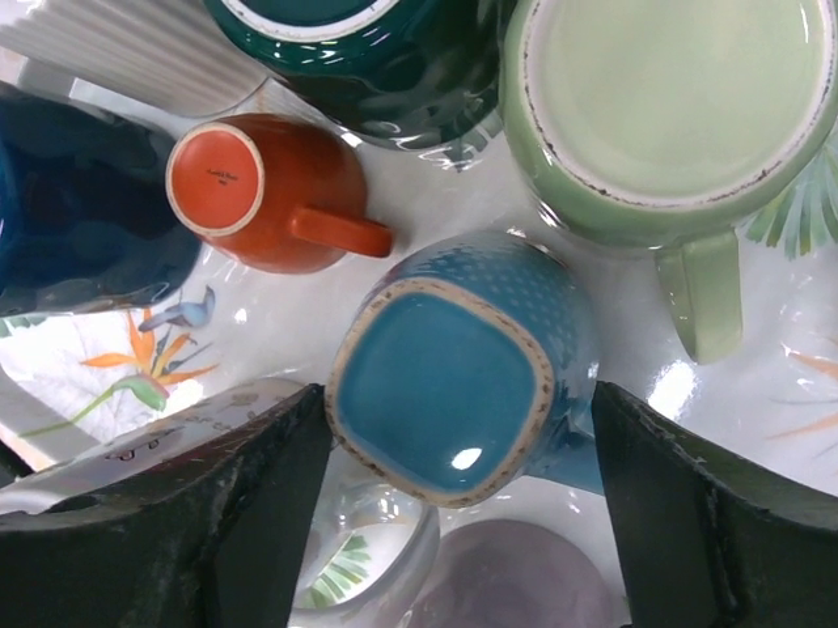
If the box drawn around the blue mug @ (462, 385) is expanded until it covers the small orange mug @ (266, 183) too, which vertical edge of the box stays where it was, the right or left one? right
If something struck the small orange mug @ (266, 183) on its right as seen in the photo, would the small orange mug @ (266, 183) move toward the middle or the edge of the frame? the edge
